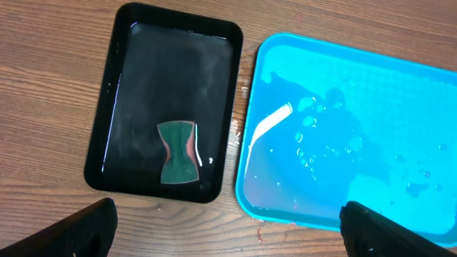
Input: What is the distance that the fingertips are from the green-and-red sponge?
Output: Close to 250 mm.
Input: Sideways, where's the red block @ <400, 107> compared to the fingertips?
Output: The camera can't see the red block from here.
